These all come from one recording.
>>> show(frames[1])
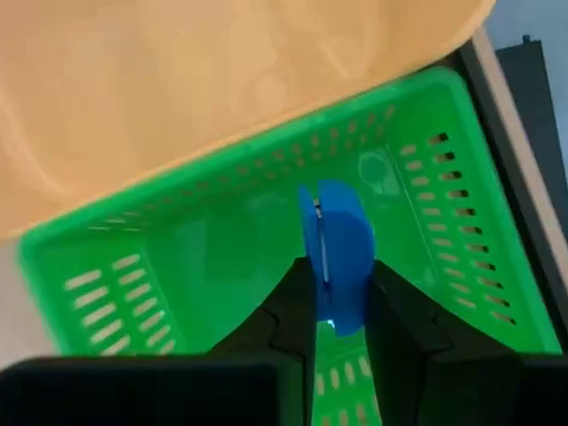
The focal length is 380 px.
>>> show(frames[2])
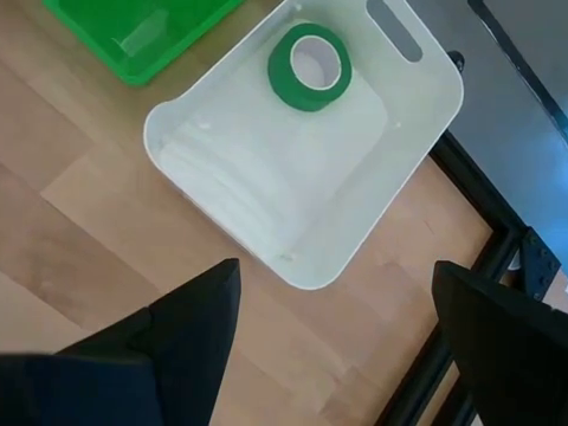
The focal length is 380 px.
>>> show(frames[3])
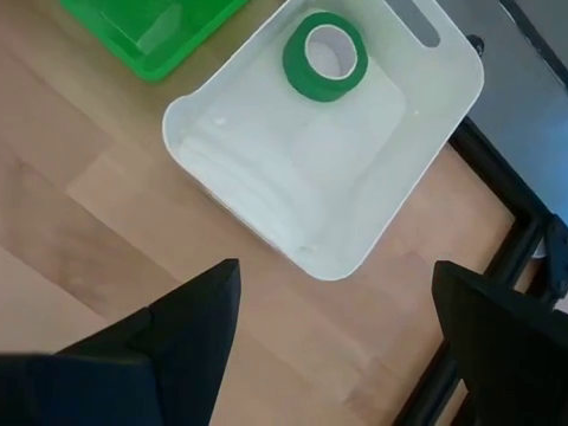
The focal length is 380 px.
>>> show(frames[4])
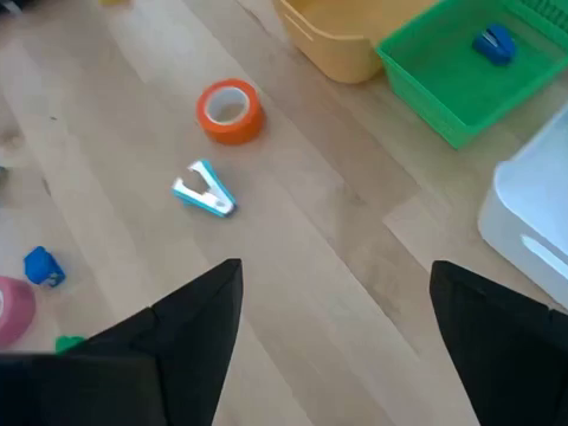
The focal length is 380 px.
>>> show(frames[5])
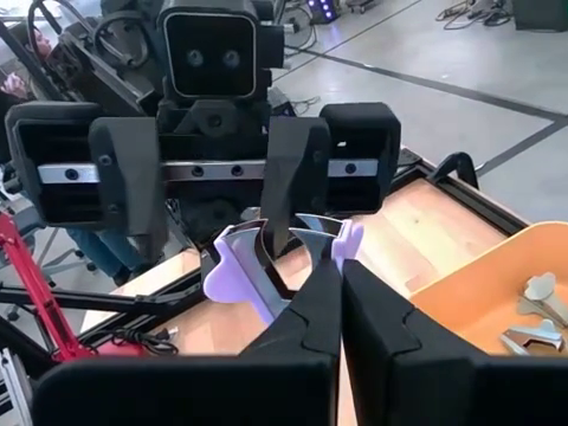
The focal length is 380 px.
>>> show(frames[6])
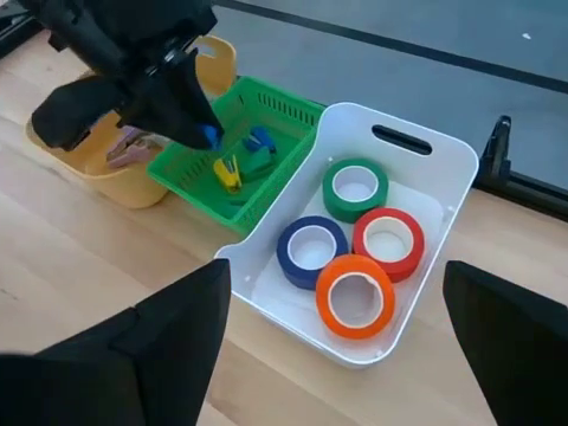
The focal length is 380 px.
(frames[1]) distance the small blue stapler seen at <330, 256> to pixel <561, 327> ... 0.131 m
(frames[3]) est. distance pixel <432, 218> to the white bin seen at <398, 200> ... 0.117 m
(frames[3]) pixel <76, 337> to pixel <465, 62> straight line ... 0.322 m
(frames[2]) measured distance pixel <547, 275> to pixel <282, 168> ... 0.294 m
